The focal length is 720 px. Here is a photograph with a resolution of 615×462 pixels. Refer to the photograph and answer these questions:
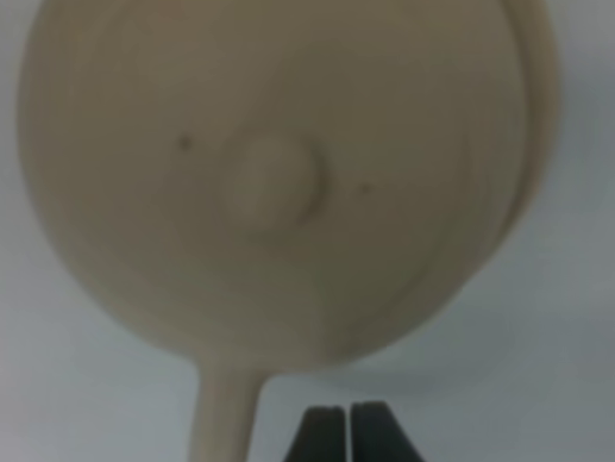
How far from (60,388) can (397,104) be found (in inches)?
4.55

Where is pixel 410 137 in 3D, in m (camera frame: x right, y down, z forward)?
(0.022, -0.020, 0.154)

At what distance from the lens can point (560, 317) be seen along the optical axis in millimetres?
181

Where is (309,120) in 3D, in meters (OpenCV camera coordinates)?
(0.001, -0.023, 0.152)

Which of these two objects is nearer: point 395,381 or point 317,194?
point 317,194

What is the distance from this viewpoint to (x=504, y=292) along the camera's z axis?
18.0cm

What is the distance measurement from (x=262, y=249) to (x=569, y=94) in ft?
0.26

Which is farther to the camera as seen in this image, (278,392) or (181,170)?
(278,392)

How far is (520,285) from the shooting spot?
180 mm

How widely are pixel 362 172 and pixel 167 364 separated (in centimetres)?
7.6

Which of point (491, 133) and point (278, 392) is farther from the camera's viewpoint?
point (278, 392)

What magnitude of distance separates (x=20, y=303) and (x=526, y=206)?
0.13 metres

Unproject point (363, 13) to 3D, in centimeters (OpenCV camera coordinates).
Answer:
(1.1, -4.4, 14.9)

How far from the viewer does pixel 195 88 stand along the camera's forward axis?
15.1 centimetres

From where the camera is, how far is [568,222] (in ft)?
0.57

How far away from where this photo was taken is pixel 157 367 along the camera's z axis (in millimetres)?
190

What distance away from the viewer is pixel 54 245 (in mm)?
174

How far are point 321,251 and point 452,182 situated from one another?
32 millimetres

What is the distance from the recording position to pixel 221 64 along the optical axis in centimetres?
15.0

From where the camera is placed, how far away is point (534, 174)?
0.553 feet

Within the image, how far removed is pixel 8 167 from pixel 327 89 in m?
0.08
